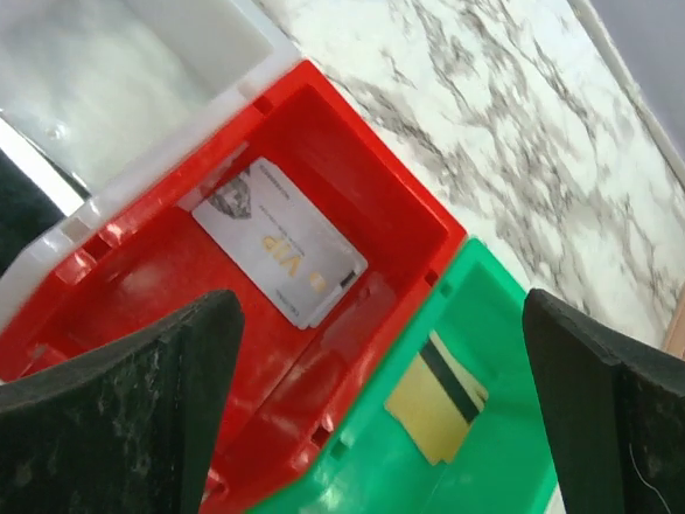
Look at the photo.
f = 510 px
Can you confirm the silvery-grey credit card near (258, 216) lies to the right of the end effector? Nope
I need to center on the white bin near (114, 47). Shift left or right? Left
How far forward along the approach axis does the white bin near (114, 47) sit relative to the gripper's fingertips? 171 mm
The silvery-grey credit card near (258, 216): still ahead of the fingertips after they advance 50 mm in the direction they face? Yep
